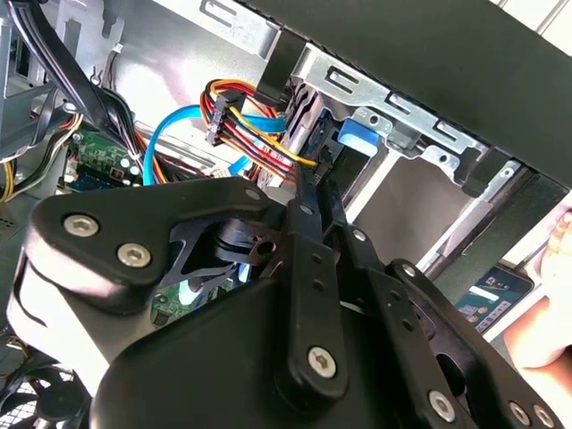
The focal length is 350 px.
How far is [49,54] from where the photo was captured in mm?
159

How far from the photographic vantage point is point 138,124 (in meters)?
0.302

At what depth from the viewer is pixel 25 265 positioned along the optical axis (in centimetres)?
7.3

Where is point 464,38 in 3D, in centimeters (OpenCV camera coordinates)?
(5.8, -5.7, 11.4)

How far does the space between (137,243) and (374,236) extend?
0.711ft

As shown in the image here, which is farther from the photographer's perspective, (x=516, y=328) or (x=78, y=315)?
(x=516, y=328)

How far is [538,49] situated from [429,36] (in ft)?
0.121

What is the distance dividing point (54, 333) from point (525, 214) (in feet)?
0.548

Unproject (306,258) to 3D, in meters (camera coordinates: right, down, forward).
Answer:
(0.005, 0.012, 0.091)

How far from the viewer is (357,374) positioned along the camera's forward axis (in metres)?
0.075

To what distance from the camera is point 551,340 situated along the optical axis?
447 mm

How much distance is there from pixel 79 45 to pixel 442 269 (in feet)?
0.806

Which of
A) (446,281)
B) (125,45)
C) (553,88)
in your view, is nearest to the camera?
(553,88)

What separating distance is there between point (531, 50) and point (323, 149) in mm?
80

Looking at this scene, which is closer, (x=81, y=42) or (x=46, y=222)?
(x=46, y=222)

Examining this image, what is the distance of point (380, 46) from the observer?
116mm

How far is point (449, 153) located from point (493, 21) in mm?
52

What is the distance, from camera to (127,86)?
11.37 inches

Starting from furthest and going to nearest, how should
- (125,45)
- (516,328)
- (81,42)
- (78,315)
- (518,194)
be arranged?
(516,328) → (125,45) → (81,42) → (518,194) → (78,315)

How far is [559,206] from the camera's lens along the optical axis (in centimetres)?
34.6

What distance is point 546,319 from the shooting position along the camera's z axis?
0.425 meters

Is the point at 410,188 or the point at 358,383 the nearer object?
the point at 358,383

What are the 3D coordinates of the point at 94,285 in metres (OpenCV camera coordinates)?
(-0.037, 0.014, 0.067)
